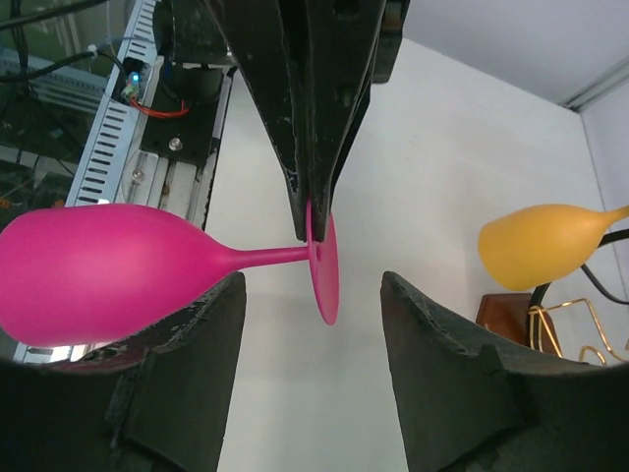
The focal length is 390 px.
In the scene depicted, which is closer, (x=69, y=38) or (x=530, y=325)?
(x=530, y=325)

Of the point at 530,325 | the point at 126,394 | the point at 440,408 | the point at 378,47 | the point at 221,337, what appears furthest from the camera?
the point at 530,325

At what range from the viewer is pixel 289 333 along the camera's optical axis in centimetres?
40.6

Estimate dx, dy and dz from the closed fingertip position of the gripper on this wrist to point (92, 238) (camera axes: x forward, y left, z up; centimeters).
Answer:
(3.5, 10.7, 1.6)

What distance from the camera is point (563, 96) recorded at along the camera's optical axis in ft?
2.730

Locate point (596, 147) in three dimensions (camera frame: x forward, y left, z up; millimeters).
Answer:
(776, -569, 179)

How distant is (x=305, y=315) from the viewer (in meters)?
0.420

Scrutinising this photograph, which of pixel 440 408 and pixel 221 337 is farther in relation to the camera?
pixel 221 337

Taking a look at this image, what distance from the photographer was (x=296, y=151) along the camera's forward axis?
153mm

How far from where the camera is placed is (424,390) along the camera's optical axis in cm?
9.1

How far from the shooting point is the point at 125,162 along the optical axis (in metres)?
0.398

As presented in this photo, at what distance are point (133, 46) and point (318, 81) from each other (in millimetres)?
422

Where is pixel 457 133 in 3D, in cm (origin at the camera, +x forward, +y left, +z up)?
(62.2, -22.8, 16.7)

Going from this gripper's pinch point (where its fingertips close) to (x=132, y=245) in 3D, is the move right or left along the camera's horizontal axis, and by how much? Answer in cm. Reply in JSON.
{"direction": "left", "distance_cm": 8.8}

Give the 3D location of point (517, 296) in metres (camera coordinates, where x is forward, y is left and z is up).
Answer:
(0.541, -0.283, -0.086)

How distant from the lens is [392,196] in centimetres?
52.4

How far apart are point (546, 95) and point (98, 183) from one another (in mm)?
887

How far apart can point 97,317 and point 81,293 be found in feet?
0.048

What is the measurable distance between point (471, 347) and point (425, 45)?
2.573 ft

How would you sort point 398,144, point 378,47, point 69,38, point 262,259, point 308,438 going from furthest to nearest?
1. point 69,38
2. point 398,144
3. point 308,438
4. point 262,259
5. point 378,47

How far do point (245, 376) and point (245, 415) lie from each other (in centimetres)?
3.6

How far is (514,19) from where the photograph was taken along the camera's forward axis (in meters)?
0.673

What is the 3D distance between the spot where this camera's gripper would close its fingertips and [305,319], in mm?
279

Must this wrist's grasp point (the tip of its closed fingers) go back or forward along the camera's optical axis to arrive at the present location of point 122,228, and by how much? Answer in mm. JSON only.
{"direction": "forward", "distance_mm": 39}

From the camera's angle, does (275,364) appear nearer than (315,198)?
No

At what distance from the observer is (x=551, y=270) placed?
368mm

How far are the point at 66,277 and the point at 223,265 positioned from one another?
2.87 inches
